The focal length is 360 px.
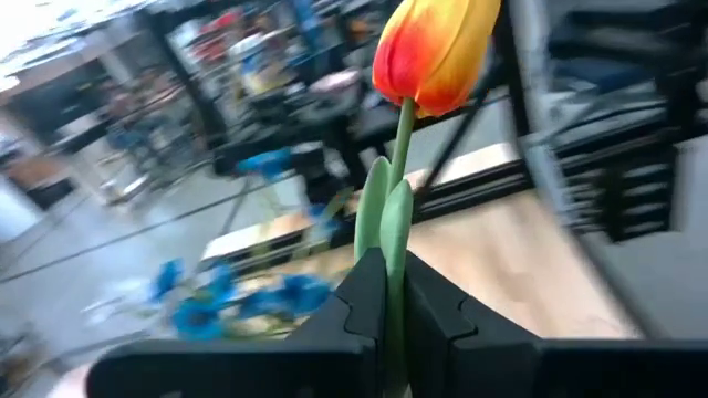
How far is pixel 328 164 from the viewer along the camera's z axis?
44.6 centimetres

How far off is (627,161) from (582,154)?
0.069m

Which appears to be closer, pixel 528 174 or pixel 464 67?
pixel 464 67

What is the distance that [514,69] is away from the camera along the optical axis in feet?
1.772

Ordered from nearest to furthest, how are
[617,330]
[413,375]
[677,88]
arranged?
[413,375], [617,330], [677,88]

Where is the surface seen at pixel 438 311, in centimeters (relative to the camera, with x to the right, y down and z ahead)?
(1.5, 2.1, 6.7)

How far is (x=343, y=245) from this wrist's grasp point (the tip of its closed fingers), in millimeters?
618

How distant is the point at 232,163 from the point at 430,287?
388 mm

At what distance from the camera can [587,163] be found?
62.3 cm

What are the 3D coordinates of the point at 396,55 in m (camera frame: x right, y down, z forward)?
(0.011, -0.042, 0.103)

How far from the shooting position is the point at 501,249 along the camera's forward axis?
1.890 ft

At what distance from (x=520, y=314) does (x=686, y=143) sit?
419mm

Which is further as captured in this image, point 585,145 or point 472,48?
point 585,145

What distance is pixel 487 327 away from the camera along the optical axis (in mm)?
61

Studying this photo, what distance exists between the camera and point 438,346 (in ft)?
0.207

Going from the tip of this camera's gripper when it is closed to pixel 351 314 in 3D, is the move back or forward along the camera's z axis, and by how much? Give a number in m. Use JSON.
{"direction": "back", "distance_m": 0.044}

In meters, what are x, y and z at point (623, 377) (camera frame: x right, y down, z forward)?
(0.027, 0.018, 0.035)

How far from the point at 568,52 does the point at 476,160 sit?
0.285 metres

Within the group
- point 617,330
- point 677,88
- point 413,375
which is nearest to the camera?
point 413,375

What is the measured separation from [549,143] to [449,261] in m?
0.258

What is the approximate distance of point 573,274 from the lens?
0.492 m

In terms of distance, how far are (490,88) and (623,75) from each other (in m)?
0.276

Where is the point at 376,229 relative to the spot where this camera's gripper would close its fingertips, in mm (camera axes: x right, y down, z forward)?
(-4, -11, 1)

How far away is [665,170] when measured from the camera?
1.979 feet

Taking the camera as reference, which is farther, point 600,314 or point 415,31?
point 600,314

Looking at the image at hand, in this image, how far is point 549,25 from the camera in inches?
29.45

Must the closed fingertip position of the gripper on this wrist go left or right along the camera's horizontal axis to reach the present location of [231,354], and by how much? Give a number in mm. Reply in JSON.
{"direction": "left", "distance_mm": 22}
